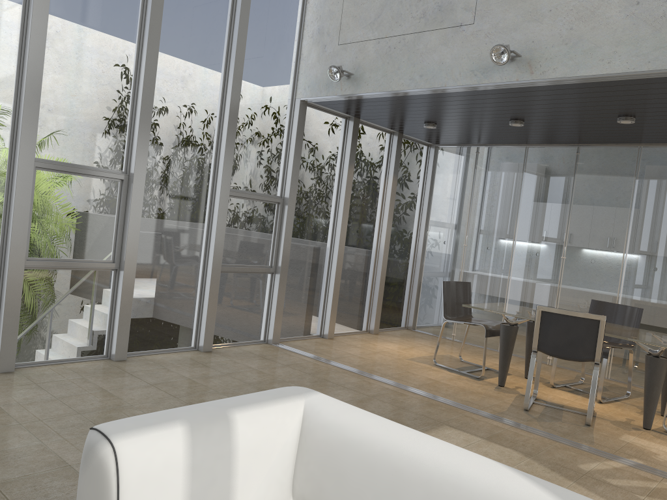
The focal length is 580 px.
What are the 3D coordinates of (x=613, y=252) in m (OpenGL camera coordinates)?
(3.23, -0.03, -6.66)

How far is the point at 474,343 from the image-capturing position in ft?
25.4

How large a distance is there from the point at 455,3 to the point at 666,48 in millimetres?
1794

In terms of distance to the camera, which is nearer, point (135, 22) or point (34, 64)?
point (34, 64)

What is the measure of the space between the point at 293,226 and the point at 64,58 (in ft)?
9.49

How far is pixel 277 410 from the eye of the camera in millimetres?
2136

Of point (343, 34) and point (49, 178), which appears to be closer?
point (49, 178)

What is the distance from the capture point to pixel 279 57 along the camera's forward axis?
20.0 feet

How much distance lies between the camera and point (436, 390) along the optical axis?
17.3 ft

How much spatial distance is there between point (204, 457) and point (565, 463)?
9.51 ft

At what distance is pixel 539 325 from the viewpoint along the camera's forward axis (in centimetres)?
491

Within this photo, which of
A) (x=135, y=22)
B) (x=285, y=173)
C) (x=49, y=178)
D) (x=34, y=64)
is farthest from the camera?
(x=285, y=173)

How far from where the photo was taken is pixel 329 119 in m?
6.76

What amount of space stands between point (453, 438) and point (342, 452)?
90.4 inches

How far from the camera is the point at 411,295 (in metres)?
8.41

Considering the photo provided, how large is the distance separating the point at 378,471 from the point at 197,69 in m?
4.46

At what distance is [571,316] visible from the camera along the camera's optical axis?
4.76 meters

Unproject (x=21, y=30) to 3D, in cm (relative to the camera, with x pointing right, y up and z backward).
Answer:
(-229, 161, -424)

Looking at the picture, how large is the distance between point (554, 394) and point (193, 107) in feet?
14.5

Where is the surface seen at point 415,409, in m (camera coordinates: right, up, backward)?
(0.65, -1.28, -4.62)

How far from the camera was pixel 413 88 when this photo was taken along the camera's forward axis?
526cm

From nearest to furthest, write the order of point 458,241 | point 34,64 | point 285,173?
1. point 34,64
2. point 285,173
3. point 458,241

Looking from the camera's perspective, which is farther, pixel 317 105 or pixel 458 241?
pixel 458 241
